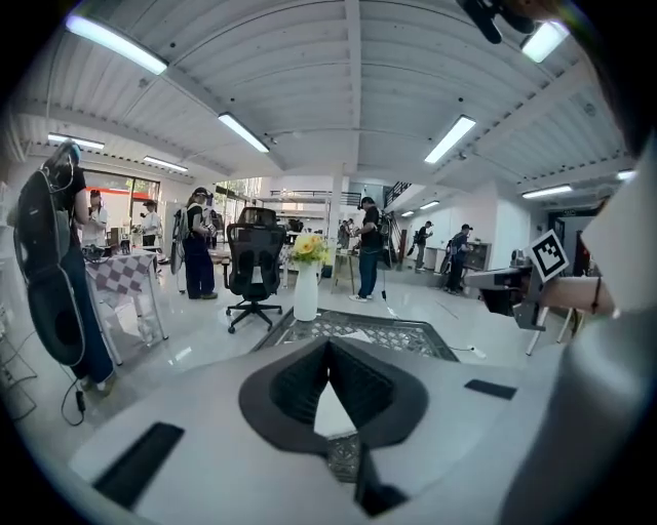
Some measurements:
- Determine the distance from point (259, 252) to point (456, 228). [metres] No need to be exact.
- about 5.2 m
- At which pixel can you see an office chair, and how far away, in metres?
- (254, 263), 1.3 m
